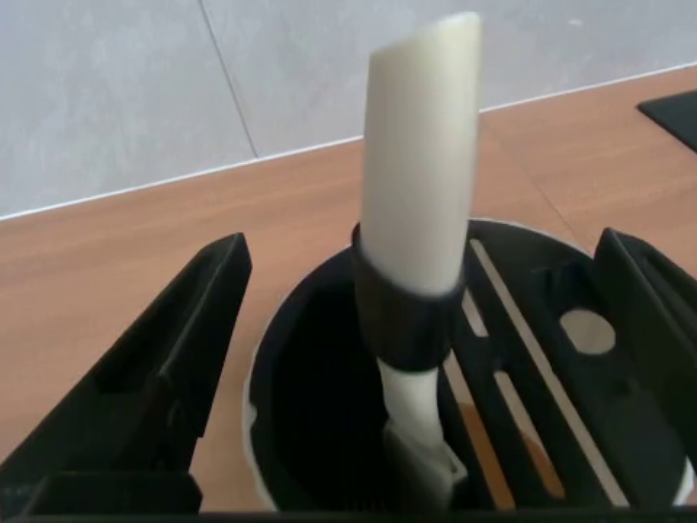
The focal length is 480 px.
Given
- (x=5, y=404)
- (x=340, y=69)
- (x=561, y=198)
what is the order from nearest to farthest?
(x=5, y=404)
(x=561, y=198)
(x=340, y=69)

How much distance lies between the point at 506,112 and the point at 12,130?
63.0 cm

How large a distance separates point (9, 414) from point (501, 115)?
63.6 cm

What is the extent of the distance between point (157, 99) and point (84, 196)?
0.567ft

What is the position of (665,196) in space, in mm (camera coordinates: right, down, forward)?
(345, -71, 477)

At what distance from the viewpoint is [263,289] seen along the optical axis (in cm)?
44.3

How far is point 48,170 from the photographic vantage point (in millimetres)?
634

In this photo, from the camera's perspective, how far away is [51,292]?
1.605 feet

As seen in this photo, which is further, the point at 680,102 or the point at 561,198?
the point at 680,102

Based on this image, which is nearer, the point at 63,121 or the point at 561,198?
the point at 561,198

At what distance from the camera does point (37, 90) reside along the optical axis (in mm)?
567

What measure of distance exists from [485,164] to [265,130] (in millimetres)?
293

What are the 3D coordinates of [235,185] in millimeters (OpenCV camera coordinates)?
(-136, -93, 588)

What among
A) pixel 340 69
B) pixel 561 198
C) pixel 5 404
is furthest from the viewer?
pixel 340 69

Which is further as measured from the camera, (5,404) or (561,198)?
(561,198)

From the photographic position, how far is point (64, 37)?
530 millimetres

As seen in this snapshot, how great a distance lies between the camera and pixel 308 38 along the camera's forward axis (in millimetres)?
565

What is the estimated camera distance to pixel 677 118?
1.898 feet

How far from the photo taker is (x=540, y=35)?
1.959ft

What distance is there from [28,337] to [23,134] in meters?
0.287

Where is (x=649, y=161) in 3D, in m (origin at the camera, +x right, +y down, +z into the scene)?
(0.358, -0.119, 0.523)

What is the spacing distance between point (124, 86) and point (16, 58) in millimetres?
104

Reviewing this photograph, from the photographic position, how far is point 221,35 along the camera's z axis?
1.811 ft
